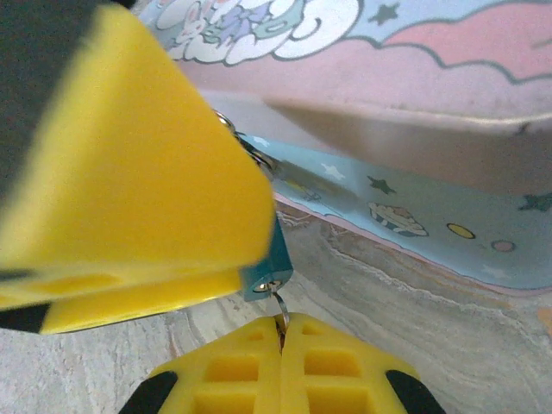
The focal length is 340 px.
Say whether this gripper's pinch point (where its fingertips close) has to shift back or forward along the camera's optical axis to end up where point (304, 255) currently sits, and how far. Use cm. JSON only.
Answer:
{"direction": "forward", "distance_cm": 4.1}

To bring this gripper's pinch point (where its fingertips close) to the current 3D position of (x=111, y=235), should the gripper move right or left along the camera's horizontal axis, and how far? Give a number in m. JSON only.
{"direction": "left", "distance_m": 0.020}

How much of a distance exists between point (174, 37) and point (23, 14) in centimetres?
8.1

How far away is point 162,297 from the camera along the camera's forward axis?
3.67 inches

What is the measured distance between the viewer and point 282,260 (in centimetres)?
8.9

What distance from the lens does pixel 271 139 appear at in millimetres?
82

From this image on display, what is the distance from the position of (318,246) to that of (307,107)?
80mm

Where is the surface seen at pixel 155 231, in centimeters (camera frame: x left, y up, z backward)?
(1.5, -0.3, -4.2)

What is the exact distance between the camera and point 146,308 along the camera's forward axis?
3.76 inches

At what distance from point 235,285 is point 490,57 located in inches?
3.14

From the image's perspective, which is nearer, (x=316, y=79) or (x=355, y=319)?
(x=316, y=79)

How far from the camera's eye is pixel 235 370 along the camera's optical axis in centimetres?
7.3

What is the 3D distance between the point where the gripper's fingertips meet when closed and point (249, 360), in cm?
2.3

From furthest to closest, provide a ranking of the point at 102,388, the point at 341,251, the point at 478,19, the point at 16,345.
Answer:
the point at 16,345 > the point at 102,388 > the point at 341,251 > the point at 478,19

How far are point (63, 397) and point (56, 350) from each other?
0.102ft

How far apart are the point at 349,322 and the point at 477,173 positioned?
0.075 metres

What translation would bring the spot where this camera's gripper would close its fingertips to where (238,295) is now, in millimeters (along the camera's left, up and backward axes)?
(17, -1, -47)

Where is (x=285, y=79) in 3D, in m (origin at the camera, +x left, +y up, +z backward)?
(-0.002, 0.025, -0.067)

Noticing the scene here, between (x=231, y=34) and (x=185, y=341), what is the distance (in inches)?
4.68

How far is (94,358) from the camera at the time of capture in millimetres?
166

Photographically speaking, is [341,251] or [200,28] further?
[341,251]

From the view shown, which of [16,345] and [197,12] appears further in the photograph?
[16,345]

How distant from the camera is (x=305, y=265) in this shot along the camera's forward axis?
132 millimetres

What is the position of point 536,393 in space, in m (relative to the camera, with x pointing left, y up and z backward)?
(-0.062, -0.045, -0.081)

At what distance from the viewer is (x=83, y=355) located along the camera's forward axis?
6.73 inches

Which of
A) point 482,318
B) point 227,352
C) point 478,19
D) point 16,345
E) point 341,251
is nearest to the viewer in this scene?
point 478,19

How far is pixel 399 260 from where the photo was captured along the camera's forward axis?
0.374 ft
